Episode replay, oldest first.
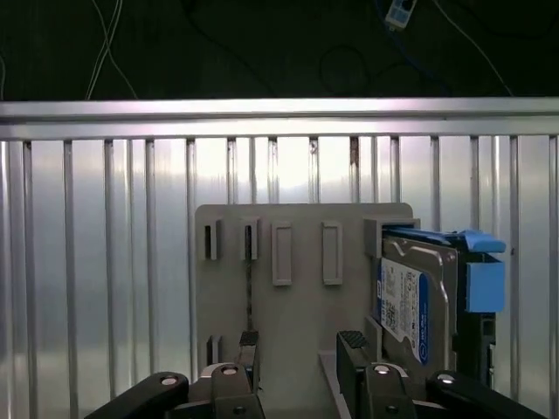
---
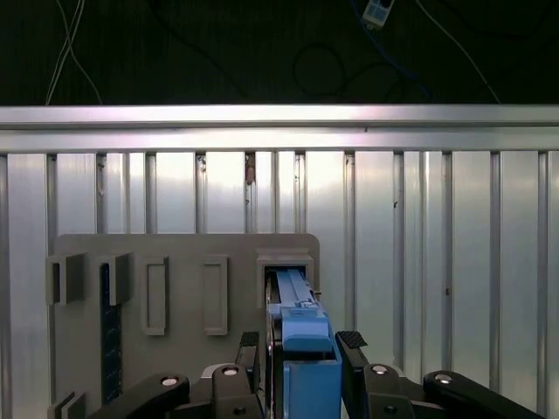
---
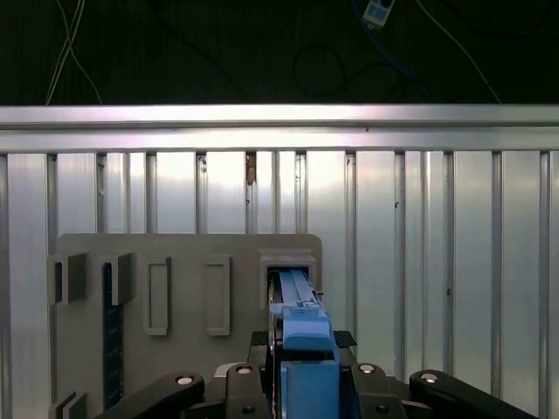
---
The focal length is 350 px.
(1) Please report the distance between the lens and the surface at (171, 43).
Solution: around 109.5 cm
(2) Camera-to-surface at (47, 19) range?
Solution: around 109.7 cm
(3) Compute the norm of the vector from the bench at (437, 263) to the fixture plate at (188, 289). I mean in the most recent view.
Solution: around 20.1 cm
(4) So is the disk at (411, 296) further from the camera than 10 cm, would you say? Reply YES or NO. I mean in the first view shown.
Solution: YES
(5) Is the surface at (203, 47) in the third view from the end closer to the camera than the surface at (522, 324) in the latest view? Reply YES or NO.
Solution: NO
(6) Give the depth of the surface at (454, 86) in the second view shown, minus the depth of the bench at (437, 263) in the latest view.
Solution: 82.6 cm
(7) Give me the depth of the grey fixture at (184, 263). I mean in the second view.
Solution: around 27.0 cm
